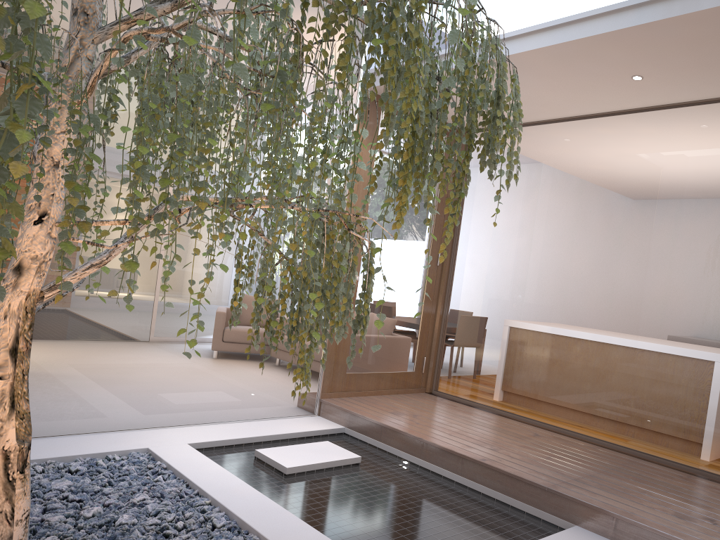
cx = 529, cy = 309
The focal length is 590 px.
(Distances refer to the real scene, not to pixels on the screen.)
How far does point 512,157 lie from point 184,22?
929 mm

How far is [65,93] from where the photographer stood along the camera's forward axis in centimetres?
136

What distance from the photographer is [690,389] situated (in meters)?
3.91

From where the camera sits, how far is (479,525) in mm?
3027

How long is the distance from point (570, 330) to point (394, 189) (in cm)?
289

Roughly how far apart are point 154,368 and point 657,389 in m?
3.30

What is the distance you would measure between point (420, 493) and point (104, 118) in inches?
106

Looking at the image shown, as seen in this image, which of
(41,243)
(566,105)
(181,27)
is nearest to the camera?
(181,27)

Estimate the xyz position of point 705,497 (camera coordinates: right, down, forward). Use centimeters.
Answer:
(103, 106, 334)

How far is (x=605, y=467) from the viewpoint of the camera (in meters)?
3.72

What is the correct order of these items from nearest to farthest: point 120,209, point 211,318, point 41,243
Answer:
point 41,243 → point 120,209 → point 211,318

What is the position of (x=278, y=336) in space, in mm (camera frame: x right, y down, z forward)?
(-991, 106, 2363)

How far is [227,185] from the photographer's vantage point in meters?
1.34

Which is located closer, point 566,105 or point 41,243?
point 41,243

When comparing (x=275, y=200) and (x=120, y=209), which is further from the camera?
(x=120, y=209)

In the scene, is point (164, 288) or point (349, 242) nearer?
point (164, 288)

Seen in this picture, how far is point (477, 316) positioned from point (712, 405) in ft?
7.36

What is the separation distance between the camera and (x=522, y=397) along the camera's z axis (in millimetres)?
4834

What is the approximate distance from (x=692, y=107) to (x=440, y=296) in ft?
8.86

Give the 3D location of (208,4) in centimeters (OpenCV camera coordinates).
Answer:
(-67, -63, 122)

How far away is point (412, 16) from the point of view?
4.43ft

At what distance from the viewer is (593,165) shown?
454 centimetres

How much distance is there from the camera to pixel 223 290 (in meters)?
4.04
